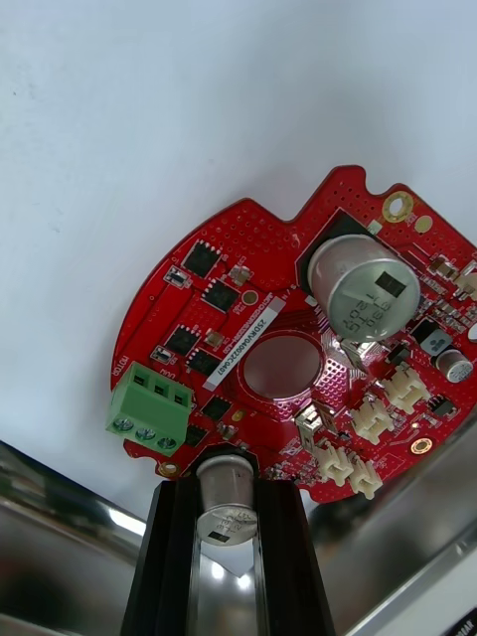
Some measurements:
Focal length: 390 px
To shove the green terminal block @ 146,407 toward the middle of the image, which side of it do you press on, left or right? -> left
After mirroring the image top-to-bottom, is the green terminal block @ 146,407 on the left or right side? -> left
